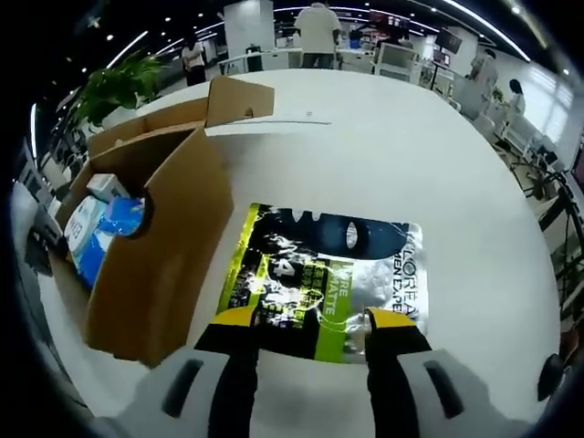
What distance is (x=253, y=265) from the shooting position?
14.3 cm

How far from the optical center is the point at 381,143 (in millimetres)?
249

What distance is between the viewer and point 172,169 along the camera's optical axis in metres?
0.09

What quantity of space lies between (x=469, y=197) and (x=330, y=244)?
209mm

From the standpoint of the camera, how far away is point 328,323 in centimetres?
11.8

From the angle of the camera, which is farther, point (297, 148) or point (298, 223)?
point (297, 148)

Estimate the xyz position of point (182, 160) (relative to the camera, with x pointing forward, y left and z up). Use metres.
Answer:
(0.097, 0.078, 0.039)

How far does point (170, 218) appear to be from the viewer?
0.09 meters

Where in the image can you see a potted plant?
[113, 87]

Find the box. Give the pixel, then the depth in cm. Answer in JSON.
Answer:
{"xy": [156, 237], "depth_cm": 8.3}

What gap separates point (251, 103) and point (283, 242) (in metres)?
0.14

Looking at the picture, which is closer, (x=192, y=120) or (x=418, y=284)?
(x=418, y=284)

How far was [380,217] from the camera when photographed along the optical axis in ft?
0.56

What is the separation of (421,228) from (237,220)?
17.6 centimetres

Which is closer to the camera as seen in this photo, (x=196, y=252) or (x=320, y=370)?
(x=320, y=370)

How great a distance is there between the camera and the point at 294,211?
17.3 cm

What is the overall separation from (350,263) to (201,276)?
4.70 inches

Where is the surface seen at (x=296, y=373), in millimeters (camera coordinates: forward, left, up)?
(99, 8, -100)

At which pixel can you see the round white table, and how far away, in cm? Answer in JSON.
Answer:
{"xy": [383, 145], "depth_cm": 24.6}

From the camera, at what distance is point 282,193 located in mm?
191

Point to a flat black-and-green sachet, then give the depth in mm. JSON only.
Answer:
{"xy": [318, 274], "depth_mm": 139}
